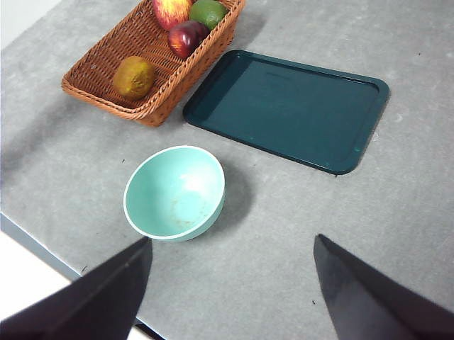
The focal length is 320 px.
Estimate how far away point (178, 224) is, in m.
0.400
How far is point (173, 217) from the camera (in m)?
0.406
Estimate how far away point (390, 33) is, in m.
0.495
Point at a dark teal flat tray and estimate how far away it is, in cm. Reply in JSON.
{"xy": [287, 106], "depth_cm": 45.7}
